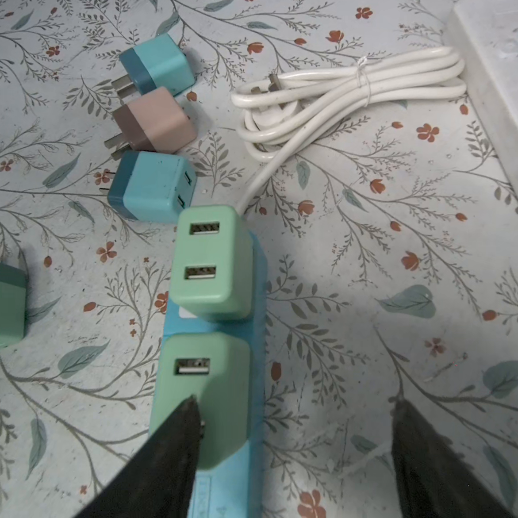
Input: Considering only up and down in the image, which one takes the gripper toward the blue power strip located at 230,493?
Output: down
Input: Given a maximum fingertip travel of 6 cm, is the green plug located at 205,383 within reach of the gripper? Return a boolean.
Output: true
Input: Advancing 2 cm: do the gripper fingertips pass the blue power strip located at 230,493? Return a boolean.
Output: true
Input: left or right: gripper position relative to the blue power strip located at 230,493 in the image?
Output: right
